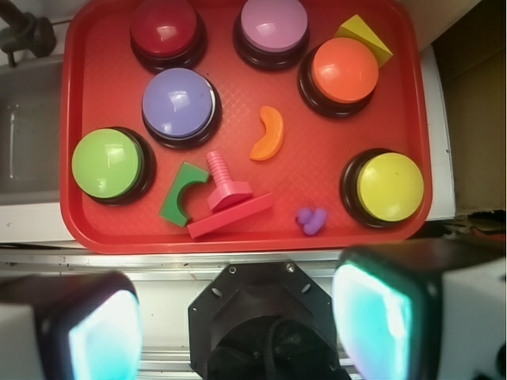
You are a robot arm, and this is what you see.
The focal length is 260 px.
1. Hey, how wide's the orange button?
About 72 mm.
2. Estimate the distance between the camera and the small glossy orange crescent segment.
About 278 mm.
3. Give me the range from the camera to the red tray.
About 291 mm.
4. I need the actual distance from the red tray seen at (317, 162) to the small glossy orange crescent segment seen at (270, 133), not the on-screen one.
About 63 mm.
